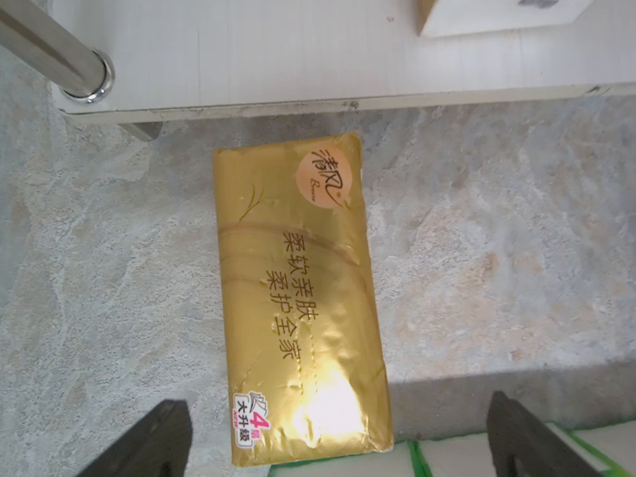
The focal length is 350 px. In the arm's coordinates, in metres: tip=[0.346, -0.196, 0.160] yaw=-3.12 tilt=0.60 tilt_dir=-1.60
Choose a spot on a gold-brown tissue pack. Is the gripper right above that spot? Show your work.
Gold-brown tissue pack: pixel (303, 342)
Where the gripper would land: (337, 338)
Error right in the picture ≈ -0.017 m
Error up in the picture ≈ -0.002 m
Picture right, in the arm's axes = (cos(yaw), sin(yaw)) = (cos(-3.12), sin(-3.12)) = (-1.000, -0.022)
Picture up, in the arm's axes = (-sin(yaw), cos(yaw)) = (0.022, -1.000)
Move = error right * picture right + error up * picture up = -0.017 * (-1.000, -0.022) + (-0.002) * (0.022, -1.000) = (0.017, 0.002) m
New position = tip + move = (0.346, -0.196) + (0.017, 0.002) = (0.363, -0.194) m
Length of the move = sqrt(0.017^2 + 0.002^2) = 0.017 m
Lined up (within 0.02 m)? 0.017 < 0.02, so yes
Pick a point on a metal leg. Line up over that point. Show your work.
Metal leg: pixel (144, 131)
Where the gripper would land: (337, 338)
Error right in the picture ≈ -0.134 m
Error up in the picture ≈ 0.120 m
Picture right, in the arm's axes = (cos(yaw), sin(yaw)) = (cos(-3.12), sin(-3.12)) = (-1.000, -0.022)
Picture up, in the arm's axes = (-sin(yaw), cos(yaw)) = (0.022, -1.000)
Move = error right * picture right + error up * picture up = -0.134 * (-1.000, -0.022) + 0.120 * (0.022, -1.000) = (0.137, -0.117) m
New position = tip + move = (0.346, -0.196) + (0.137, -0.117) = (0.483, -0.313) m
Length of the move = sqrt(0.137^2 + (-0.117)^2) = 0.180 m
Lined up before moving (within 0.02 m)? 0.180 >= 0.02, so no
